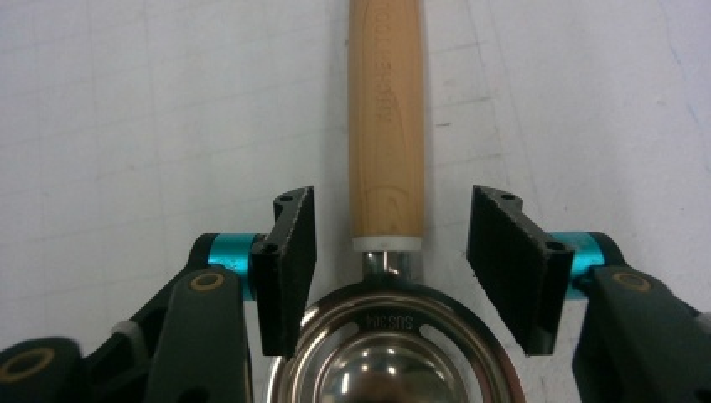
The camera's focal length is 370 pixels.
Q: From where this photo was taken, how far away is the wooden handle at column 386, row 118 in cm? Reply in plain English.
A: Looking through the camera, the wooden handle at column 386, row 118 is about 10.5 cm away.
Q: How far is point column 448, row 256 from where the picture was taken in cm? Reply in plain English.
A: The camera sees point column 448, row 256 at a depth of 11.4 cm.
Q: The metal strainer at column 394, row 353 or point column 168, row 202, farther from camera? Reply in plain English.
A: Between point column 168, row 202 and the metal strainer at column 394, row 353, the one that lies farther from the camera is point column 168, row 202.
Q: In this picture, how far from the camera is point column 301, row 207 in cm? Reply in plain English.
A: Point column 301, row 207 lies at roughly 8.4 cm from the camera.
